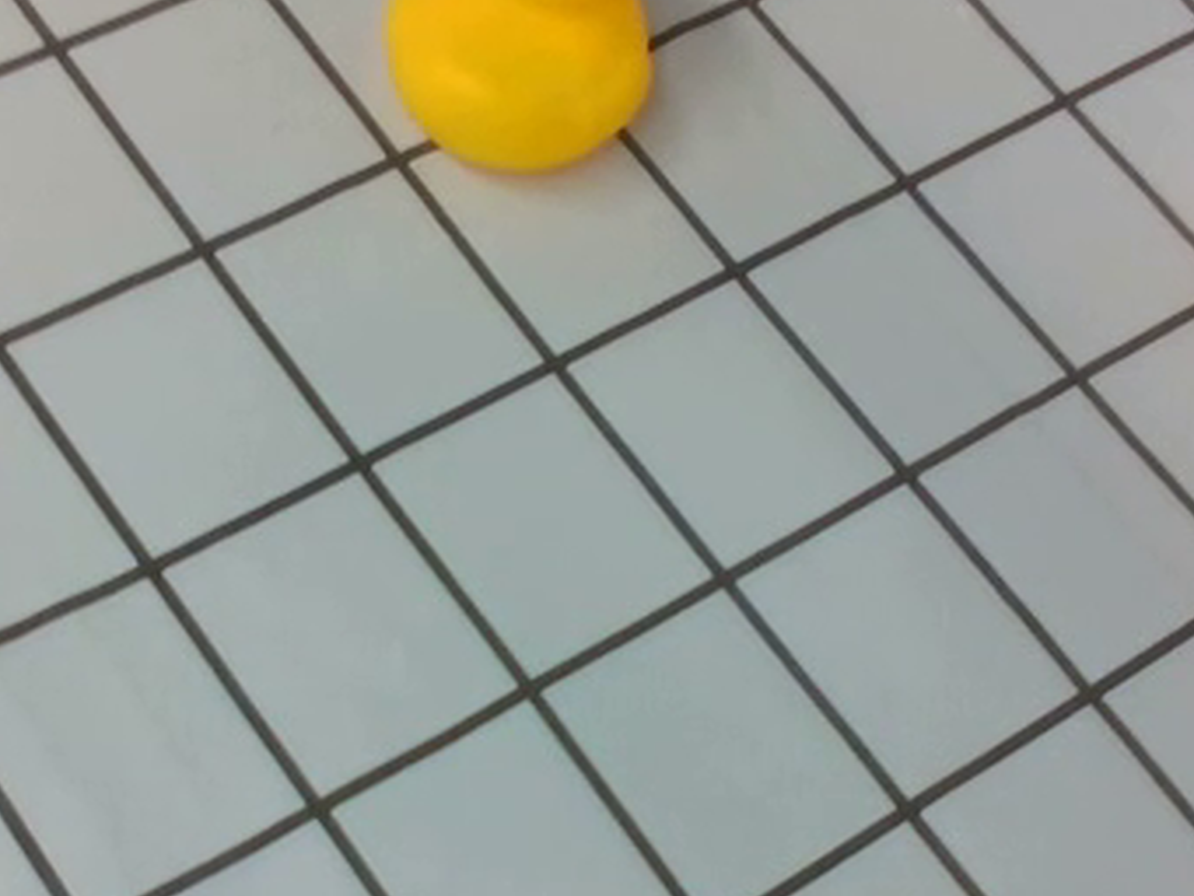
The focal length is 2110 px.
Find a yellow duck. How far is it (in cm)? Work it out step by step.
Location: (530, 33)
Edge pixels: (386, 24), (646, 24)
Size in the image = 646 - 386 = 260 px
Physical size ≈ 4.5 cm
Distance = focal length * physical size / size in the image = 2110 * 4.5 / 260 = 36.5 cm
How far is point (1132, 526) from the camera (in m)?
0.359
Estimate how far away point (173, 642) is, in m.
0.327
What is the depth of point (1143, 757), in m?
0.340
